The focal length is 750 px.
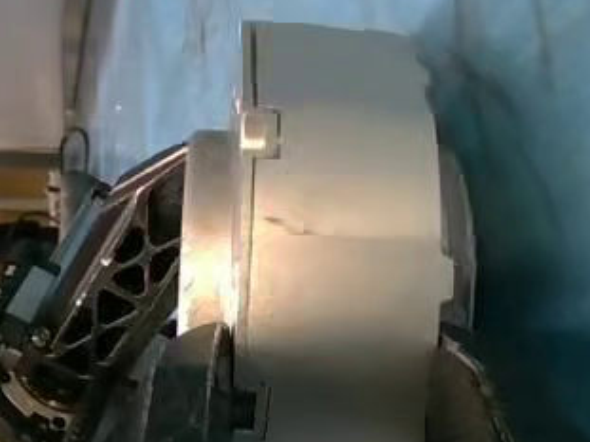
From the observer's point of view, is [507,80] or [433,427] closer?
[433,427]

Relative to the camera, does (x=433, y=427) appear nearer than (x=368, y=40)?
Yes

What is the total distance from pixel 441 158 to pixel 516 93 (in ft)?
0.080

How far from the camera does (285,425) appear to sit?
0.091 metres

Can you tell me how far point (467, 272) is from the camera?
0.099m

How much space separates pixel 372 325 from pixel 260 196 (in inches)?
0.81

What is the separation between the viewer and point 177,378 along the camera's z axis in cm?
7.8

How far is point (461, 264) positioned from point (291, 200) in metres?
0.024

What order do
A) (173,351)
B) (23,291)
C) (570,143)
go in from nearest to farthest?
1. (173,351)
2. (570,143)
3. (23,291)

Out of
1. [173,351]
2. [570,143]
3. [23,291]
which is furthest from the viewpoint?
[23,291]

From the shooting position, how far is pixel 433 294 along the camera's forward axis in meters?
0.090

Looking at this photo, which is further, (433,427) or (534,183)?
(534,183)

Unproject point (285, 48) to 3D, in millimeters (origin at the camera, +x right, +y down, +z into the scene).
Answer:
(-2, -25, 112)

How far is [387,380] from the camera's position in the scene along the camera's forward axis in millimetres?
90

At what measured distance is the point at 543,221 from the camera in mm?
113

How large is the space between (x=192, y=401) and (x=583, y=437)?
3.7cm

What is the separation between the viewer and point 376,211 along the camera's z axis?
0.303ft

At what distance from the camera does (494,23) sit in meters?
0.126

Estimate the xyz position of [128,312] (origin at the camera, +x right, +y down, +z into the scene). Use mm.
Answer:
(-38, 21, 166)

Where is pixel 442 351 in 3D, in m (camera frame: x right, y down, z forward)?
(0.017, 0.015, 0.088)

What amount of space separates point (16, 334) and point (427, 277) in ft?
0.404

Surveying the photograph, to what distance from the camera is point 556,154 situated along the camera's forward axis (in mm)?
111

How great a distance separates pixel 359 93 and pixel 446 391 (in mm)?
42
